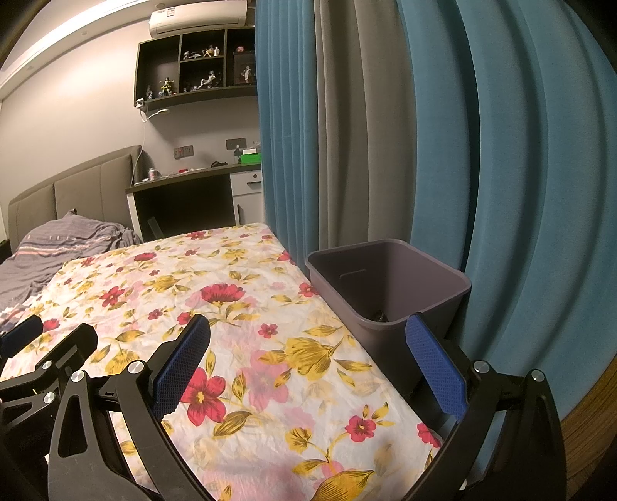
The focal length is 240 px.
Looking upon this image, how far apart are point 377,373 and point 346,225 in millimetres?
432

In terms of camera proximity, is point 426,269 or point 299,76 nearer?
point 426,269

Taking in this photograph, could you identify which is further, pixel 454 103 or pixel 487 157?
pixel 454 103

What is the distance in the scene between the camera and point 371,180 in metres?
0.507

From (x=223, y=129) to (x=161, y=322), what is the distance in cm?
187.3

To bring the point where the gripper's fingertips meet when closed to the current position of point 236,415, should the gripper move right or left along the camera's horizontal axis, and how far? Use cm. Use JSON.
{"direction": "left", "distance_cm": 7.3}

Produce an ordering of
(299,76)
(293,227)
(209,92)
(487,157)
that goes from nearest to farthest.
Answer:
(487,157)
(299,76)
(293,227)
(209,92)

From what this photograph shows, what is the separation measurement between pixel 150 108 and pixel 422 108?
6.325 feet

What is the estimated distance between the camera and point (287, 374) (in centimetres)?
25.1

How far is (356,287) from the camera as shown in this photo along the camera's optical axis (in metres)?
0.514

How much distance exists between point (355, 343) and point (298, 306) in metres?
0.116

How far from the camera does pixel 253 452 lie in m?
0.158

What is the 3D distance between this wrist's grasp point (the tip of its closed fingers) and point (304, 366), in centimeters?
16.4

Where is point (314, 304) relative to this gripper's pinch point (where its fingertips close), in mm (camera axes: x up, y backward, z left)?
(-46, -245, -11)

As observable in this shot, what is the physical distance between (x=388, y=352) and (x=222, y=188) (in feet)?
4.839

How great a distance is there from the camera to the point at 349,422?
188mm

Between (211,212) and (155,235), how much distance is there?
18.42 inches

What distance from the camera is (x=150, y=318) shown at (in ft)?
1.090

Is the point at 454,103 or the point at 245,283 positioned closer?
the point at 454,103

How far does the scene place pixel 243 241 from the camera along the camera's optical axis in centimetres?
63.4

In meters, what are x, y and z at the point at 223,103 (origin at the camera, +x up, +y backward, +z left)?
(1.251, -1.636, 0.701)

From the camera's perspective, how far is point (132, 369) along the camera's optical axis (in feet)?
0.204

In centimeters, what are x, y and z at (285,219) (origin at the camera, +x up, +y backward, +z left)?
(15.9, -112.9, 10.2)

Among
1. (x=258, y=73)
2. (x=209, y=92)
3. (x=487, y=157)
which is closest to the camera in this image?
(x=487, y=157)

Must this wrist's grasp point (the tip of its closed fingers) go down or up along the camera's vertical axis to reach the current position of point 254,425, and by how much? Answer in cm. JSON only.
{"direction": "down", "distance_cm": 13.4}

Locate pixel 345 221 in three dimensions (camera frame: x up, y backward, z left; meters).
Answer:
(0.082, -0.618, -0.101)

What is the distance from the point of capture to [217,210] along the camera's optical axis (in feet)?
5.131
